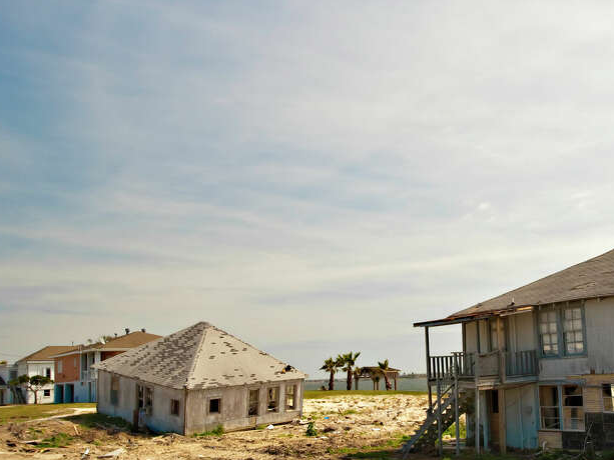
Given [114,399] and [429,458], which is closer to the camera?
[429,458]

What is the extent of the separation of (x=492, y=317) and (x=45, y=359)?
209ft

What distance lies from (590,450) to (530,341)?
15.5 feet

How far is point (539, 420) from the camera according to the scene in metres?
22.6

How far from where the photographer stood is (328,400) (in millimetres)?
49366

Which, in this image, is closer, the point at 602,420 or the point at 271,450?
the point at 602,420

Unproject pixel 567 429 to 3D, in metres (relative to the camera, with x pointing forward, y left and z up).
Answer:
(21.59, -9.45, -7.30)

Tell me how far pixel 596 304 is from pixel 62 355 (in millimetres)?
59035

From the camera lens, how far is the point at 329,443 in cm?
2699

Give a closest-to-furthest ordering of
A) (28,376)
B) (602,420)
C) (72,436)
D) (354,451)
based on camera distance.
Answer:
(602,420)
(354,451)
(72,436)
(28,376)

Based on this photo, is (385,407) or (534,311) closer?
(534,311)

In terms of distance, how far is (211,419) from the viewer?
33053 mm

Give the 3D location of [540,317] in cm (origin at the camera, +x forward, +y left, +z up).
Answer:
(2324, -892, -335)

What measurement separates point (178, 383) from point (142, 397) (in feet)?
16.9

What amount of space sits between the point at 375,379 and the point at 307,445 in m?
46.3

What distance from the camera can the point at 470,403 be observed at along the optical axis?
81.3 feet

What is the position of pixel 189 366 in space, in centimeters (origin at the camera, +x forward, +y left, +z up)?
(3465, 601, -731)

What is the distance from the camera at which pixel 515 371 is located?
22872mm

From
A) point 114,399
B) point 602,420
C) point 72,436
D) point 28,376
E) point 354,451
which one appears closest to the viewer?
point 602,420

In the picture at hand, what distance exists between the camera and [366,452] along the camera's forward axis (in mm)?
24111

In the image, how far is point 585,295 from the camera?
21.2 metres

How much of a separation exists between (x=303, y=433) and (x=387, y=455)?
906cm

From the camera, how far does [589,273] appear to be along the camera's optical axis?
23.7 metres
